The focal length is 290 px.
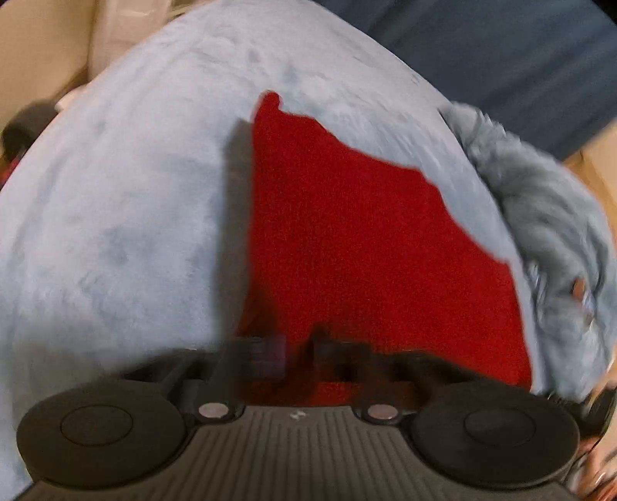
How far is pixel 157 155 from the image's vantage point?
0.680 ft

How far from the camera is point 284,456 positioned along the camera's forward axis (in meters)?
0.048

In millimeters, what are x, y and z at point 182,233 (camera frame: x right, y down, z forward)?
(-84, -17, 192)

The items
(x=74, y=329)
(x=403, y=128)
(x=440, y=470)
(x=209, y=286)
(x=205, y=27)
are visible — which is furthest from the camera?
(x=403, y=128)

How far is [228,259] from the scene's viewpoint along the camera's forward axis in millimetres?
203

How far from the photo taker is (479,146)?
774 millimetres

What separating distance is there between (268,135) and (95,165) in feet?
0.513

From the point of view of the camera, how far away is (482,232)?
549 mm

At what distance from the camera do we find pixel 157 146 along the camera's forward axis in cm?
21.1

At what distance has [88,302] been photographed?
13.8 centimetres

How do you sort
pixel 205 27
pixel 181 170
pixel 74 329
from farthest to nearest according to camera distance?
1. pixel 205 27
2. pixel 181 170
3. pixel 74 329

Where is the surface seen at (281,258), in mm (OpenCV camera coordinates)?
(-13, 0, 195)

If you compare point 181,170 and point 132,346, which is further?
point 181,170

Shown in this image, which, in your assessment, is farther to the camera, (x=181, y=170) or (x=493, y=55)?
(x=493, y=55)

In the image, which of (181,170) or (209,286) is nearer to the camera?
(209,286)

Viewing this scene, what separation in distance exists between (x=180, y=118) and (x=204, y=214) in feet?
0.374

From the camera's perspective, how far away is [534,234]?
626mm

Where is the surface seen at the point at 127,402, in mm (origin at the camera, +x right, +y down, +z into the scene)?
(-44, 37, 57)

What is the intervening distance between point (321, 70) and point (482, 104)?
44.43 inches

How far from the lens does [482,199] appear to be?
670 millimetres

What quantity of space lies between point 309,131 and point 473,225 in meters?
0.440

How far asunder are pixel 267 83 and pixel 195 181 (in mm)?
221

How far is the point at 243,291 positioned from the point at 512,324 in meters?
0.423
